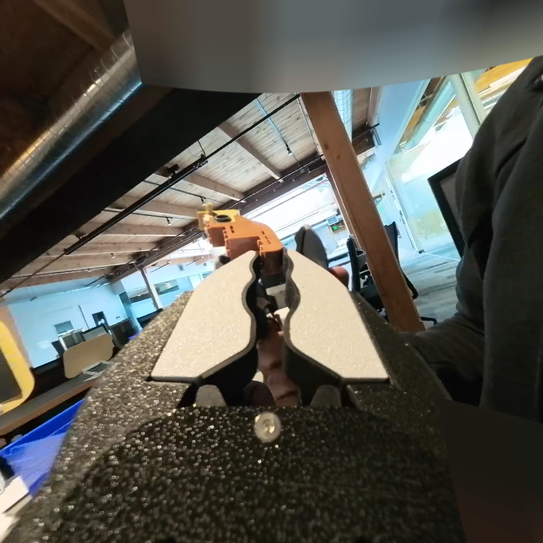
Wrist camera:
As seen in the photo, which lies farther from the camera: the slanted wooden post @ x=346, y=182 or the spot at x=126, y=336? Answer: spot at x=126, y=336
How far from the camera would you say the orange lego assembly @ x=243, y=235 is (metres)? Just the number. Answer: 0.14
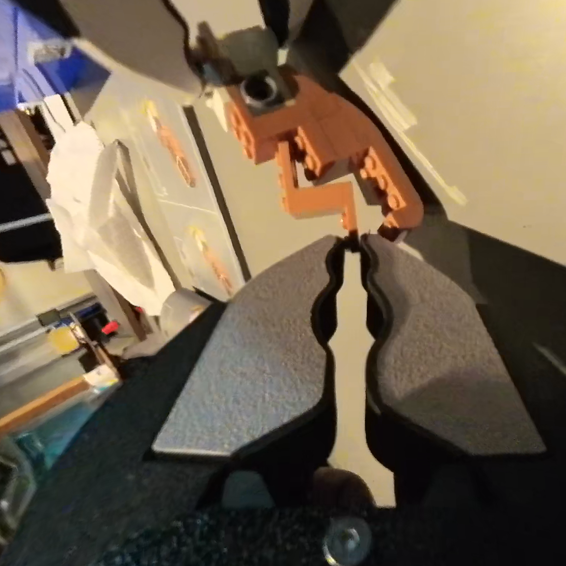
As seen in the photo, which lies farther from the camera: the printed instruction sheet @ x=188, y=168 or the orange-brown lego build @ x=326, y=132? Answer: printed instruction sheet
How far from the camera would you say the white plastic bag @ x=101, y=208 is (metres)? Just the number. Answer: 0.44
